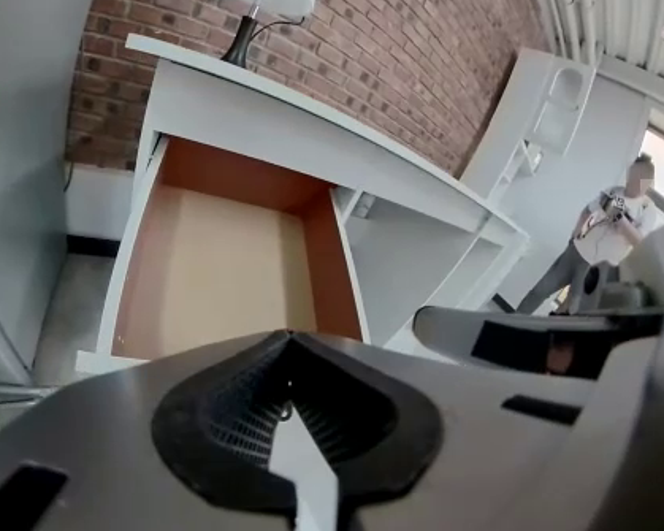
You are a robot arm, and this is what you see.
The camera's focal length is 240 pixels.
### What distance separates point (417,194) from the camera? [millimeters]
468 millimetres.

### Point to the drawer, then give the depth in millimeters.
(217,259), 338 millimetres

